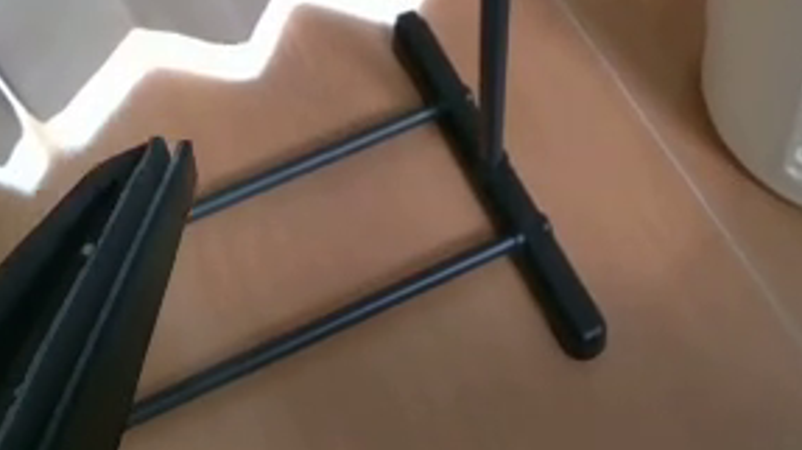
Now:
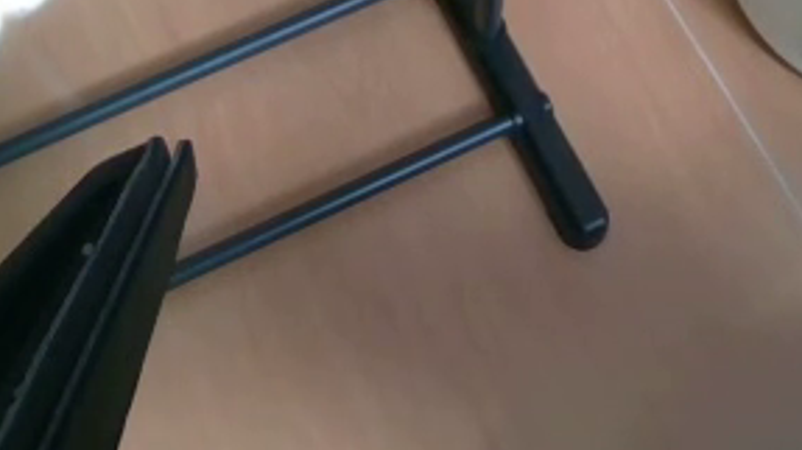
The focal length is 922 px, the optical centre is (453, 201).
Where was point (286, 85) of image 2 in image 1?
[308, 212]
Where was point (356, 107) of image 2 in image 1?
[371, 231]
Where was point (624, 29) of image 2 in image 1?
[616, 159]
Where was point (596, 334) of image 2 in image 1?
[598, 438]
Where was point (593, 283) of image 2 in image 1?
[596, 392]
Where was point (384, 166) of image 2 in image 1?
[397, 283]
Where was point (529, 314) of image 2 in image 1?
[534, 420]
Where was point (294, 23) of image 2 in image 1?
[316, 157]
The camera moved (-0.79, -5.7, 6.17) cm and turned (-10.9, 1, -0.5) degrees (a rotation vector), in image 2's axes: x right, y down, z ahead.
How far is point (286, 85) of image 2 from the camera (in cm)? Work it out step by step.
In image 1: (308, 212)
Lens distortion: small
With the camera's turn undone = (308, 212) rotated by (10.9, -1, 0.5) degrees = (290, 33)
Disparity in y = 33 − 85 = -52 px
Pixels from centre = 33 − 201 = -168 px
Depth = (focal length × move down − pixels from centre × move ahead) ÷ disparity = (922 × (-5.7) − (-168) × 6.17) ÷ (-52) = (-5255.4 − (-1036.56)) ÷ (-52) = -4218.84 ÷ (-52) = 81.1 cm
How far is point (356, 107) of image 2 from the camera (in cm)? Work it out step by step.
In image 1: (371, 231)
Lens distortion: small
With the camera's turn undone = (371, 231) rotated by (10.9, -1, 0.5) degrees = (354, 53)
Disparity in y = 53 − 107 = -54 px
Pixels from centre = 53 − 201 = -148 px
Depth = (focal length × move down − pixels from centre × move ahead) ÷ disparity = (922 × (-5.7) − (-148) × 6.17) ÷ (-54) = (-5255.4 − (-913.16)) ÷ (-54) = -4342.24 ÷ (-54) = 80.4 cm
